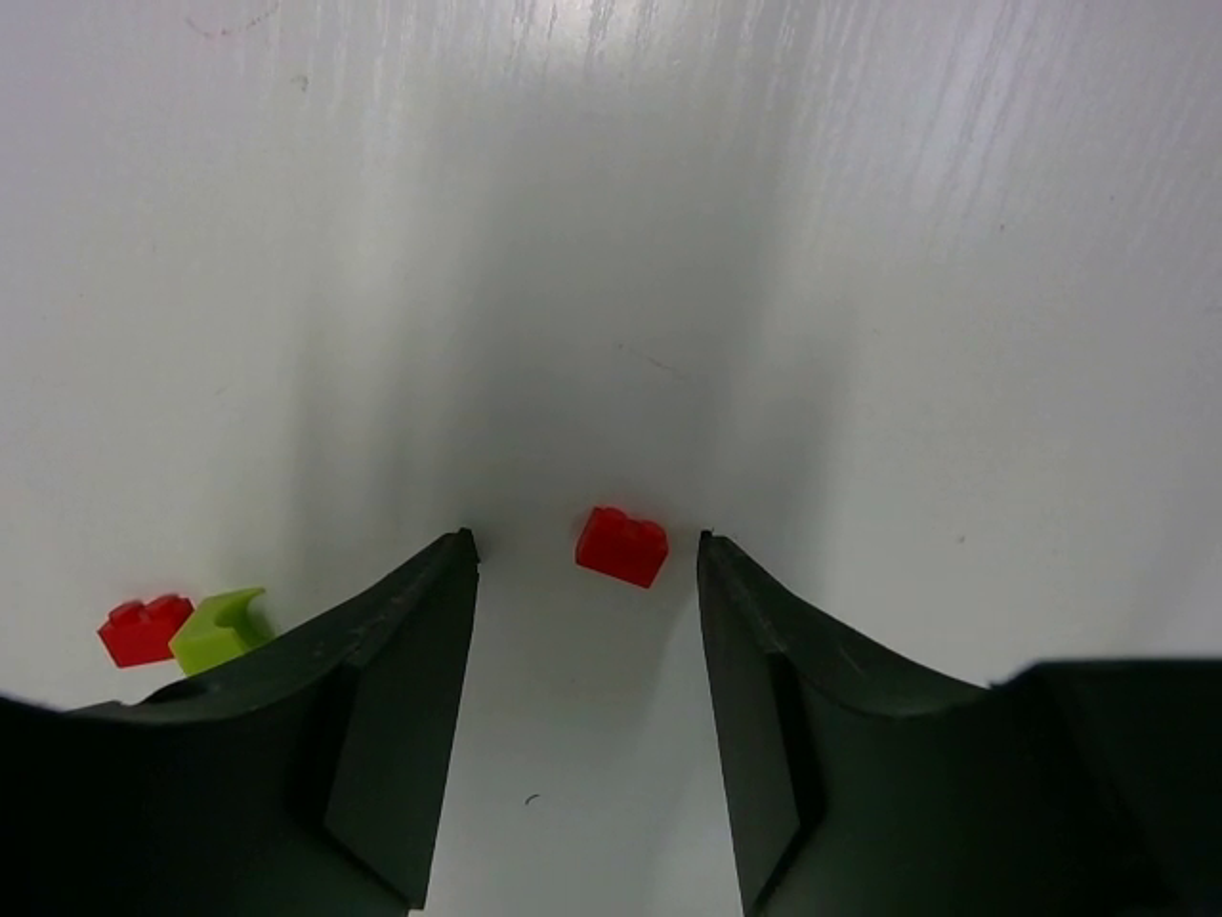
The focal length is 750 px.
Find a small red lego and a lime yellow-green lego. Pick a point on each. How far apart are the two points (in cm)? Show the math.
Small red lego: at (625, 549), depth ~ 14.9 cm
Lime yellow-green lego: at (222, 629), depth ~ 14.3 cm
Offset across the image ~ 7.9 cm
Depth offset = 14.9 - 14.3 = 0.6 cm
Straight-line distance = sqrt(offset across the image**2 + depth offset**2) = sqrt(7.9**2 + 0.6**2) = 7.9 cm
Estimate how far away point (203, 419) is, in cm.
14.0
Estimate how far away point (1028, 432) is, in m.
0.146
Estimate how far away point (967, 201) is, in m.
0.129
